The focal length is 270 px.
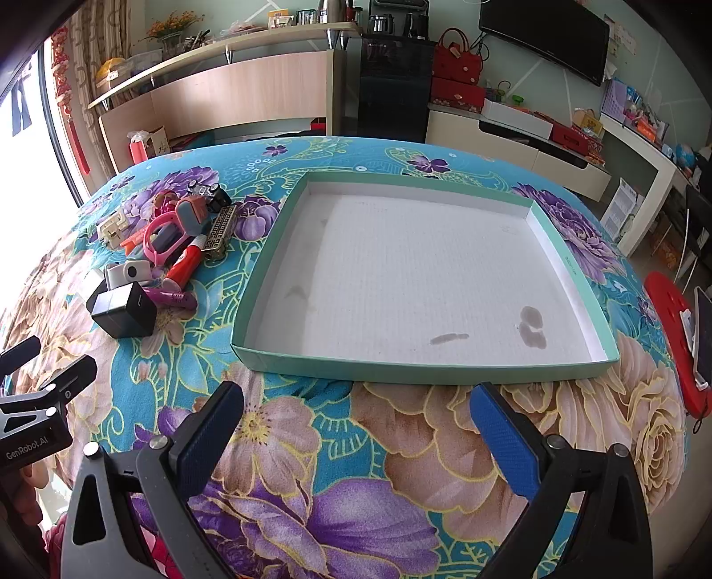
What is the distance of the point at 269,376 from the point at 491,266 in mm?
214

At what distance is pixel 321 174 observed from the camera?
286 millimetres

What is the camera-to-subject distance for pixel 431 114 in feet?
3.358

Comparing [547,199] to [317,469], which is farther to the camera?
[547,199]

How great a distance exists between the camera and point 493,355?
179mm

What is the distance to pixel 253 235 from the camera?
26.3 centimetres

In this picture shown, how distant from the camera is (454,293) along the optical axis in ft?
0.699

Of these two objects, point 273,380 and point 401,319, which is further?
point 401,319

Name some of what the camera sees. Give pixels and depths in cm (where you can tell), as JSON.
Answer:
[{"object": "pink band", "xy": [163, 237]}, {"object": "shallow green box lid", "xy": [423, 372], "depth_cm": 15.1}, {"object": "red stool", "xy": [672, 339]}, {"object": "black charger", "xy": [125, 311], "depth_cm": 15.3}, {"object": "red bottle", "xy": [187, 266], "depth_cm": 20.9}]

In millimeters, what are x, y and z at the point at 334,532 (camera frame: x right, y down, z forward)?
(-11, 123, 111)

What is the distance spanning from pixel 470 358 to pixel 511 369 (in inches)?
1.46

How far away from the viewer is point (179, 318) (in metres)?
0.195

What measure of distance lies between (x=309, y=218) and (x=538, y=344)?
249 millimetres

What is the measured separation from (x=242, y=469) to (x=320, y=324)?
112 mm

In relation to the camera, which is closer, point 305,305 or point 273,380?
point 273,380

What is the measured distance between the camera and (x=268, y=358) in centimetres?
15.1

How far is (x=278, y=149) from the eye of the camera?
1.270 feet

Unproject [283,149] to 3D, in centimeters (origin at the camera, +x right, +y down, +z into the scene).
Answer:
(-11.7, -25.6, 38.4)
